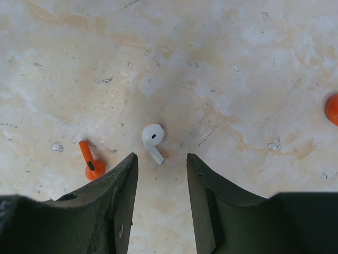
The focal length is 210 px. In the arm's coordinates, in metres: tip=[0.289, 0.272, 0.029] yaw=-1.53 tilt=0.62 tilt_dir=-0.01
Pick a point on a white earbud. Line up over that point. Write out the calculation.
White earbud: pixel (153, 140)
Spot straight below the gripper: (163, 149)
Error right in the picture ~ -0.008 m
Error up in the picture ~ 0.008 m
Picture right, in the arm's axes = (cos(yaw), sin(yaw)) = (cos(-1.53), sin(-1.53)) = (0.041, -0.999)
Picture up, in the arm's axes = (-sin(yaw), cos(yaw)) = (0.999, 0.041)
Move = error right * picture right + error up * picture up = -0.008 * (0.041, -0.999) + 0.008 * (0.999, 0.041) = (0.008, 0.008) m
Target = tip + move = (0.289, 0.272) + (0.008, 0.008) = (0.297, 0.280) m
Length of the move = sqrt(0.008**2 + 0.008**2) = 0.011 m
Lined up before moving (within 0.02 m)? 0.011 < 0.02, so yes
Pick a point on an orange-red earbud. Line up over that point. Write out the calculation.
Orange-red earbud: pixel (90, 164)
Spot straight below the gripper: (163, 149)
Error right in the picture ~ -0.053 m
Error up in the picture ~ -0.008 m
Picture right, in the arm's axes = (cos(yaw), sin(yaw)) = (cos(-1.53), sin(-1.53)) = (0.041, -0.999)
Picture up, in the arm's axes = (-sin(yaw), cos(yaw)) = (0.999, 0.041)
Move = error right * picture right + error up * picture up = -0.053 * (0.041, -0.999) + (-0.008) * (0.999, 0.041) = (-0.010, 0.053) m
Target = tip + move = (0.289, 0.272) + (-0.010, 0.053) = (0.279, 0.325) m
Length of the move = sqrt((-0.010)**2 + 0.053**2) = 0.054 m
Lined up before moving (within 0.02 m)? 0.054 >= 0.02, so no
